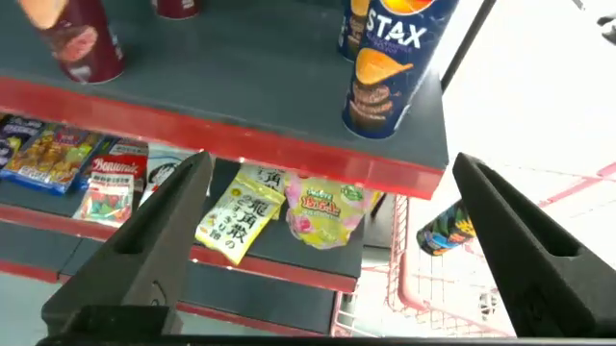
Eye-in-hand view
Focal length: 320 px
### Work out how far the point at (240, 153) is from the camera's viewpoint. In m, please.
0.353 m.

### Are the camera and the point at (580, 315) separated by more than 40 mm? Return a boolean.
True

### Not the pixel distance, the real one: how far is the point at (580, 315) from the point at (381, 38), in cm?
23.8 cm.

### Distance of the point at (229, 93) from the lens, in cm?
36.3 cm.

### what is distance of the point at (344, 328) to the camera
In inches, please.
39.3 in.

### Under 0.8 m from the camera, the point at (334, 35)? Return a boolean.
True

